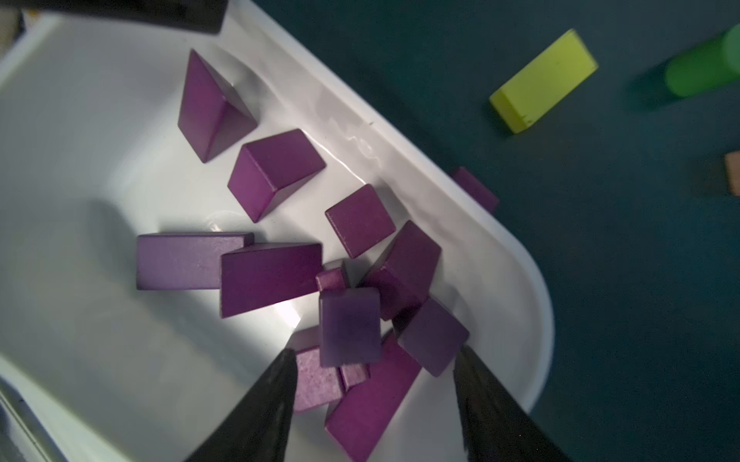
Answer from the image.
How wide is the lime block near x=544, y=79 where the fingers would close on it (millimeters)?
30 millimeters

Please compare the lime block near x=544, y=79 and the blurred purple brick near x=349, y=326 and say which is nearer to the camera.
the blurred purple brick

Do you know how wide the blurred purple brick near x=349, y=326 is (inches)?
1.2 inches

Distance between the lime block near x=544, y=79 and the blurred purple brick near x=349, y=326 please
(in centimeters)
18.3 centimeters

